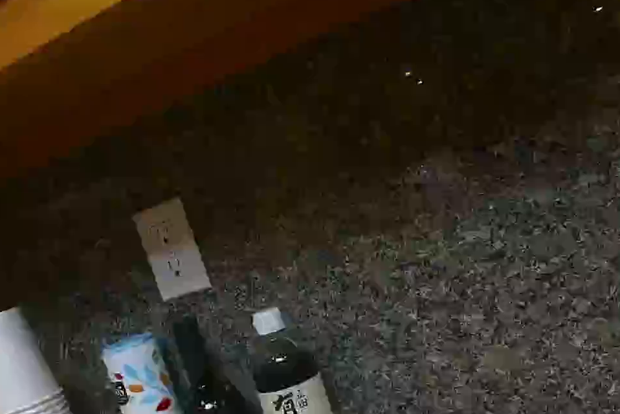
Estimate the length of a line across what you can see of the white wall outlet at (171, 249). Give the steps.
Real size ≈ 10.8 cm
Edges: (156, 206), (186, 292)
Size in the image = √((186 − 156)² + (292 − 206)²) = 91 px
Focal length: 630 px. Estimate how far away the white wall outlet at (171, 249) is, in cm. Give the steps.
Depth = focal length × real size ÷ size in the image = 630 × 10.8 ÷ 91 = 74.8 cm
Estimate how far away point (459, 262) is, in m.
0.626
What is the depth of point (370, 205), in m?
0.647
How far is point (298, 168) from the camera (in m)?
0.667
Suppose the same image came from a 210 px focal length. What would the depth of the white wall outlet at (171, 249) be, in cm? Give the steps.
Depth = focal length × real size ÷ size in the image = 210 × 10.8 ÷ 91 = 24.9 cm
